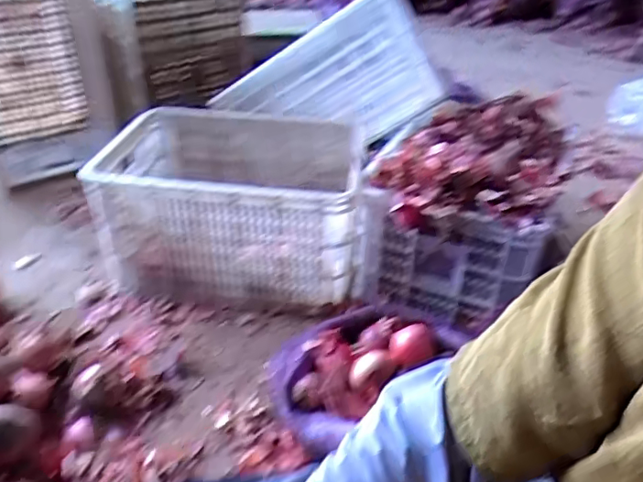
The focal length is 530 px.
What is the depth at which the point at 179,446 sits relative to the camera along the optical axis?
866mm

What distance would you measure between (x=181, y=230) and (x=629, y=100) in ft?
5.868

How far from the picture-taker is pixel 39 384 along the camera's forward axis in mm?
916

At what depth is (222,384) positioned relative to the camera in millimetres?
974

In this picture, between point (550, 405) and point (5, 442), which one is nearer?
point (550, 405)

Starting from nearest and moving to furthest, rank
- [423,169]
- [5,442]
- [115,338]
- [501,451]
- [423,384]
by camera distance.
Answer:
[501,451] → [423,384] → [5,442] → [423,169] → [115,338]

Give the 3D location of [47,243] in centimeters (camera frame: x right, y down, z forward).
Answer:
(-74.2, 0.6, 144.5)

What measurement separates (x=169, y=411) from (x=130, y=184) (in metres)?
0.426

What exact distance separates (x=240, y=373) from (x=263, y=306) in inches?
7.43

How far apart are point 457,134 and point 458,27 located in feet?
5.720

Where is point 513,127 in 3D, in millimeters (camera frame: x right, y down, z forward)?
(404, -238, 1125)

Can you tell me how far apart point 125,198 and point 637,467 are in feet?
3.227

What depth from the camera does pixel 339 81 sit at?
52.12 inches

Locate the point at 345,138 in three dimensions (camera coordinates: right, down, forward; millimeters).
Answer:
(63, -263, 1378)

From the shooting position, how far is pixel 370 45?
1259 millimetres

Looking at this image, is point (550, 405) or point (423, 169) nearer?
point (550, 405)

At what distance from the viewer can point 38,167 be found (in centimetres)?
171.2

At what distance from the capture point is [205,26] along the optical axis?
5.156ft

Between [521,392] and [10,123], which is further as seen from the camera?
[10,123]

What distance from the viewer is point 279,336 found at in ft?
3.618

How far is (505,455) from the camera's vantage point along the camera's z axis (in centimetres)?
28.5

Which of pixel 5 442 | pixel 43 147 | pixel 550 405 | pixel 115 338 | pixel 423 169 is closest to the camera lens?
pixel 550 405

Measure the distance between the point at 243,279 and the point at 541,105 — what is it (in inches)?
31.07
